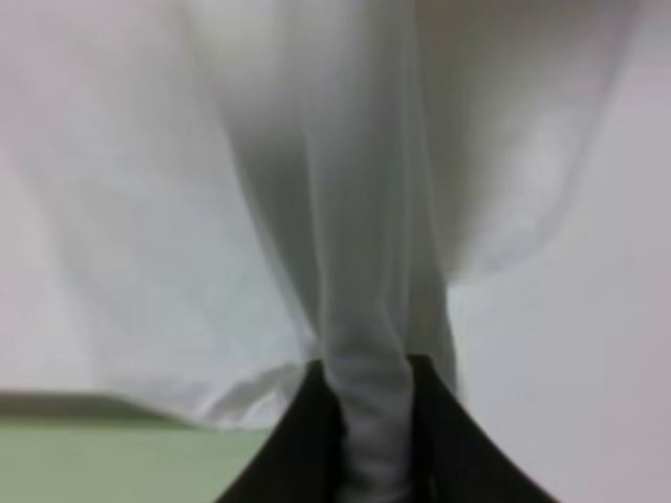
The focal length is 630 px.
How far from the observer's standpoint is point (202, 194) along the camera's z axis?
0.24 metres

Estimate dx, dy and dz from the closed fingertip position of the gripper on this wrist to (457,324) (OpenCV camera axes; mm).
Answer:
(46, -1, 145)

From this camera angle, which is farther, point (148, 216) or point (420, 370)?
point (148, 216)

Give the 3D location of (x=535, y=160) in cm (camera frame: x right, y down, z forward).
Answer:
(7.6, -3.7, 25.0)

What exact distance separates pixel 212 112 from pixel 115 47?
0.127ft

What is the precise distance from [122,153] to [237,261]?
0.192 ft

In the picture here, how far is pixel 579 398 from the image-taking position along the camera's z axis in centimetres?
28.3

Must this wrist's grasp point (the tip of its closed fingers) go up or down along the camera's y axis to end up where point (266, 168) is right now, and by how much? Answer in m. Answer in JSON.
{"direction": "up", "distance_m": 0.063}

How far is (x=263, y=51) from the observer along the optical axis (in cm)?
22.7

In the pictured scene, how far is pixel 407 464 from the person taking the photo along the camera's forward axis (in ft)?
0.34

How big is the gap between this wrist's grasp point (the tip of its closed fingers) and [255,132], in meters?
0.14

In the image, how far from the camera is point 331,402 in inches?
4.09

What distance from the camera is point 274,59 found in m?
0.23

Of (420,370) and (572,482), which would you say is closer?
(420,370)

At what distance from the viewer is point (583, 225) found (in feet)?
0.82

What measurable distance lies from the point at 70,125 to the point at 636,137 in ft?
0.68

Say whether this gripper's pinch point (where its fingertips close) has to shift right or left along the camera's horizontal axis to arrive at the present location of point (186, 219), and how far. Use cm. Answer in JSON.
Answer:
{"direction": "left", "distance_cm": 6.3}

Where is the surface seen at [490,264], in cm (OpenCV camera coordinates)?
(6.1, 0.4, 26.4)

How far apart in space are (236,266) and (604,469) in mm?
193

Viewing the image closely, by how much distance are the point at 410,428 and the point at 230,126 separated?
0.525ft

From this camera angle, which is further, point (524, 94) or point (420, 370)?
point (524, 94)

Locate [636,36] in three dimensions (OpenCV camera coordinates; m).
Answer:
(0.106, -0.079, 0.231)

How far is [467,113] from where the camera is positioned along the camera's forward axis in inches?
9.65

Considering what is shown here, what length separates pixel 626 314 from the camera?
0.871 ft

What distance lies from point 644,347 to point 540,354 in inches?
1.68
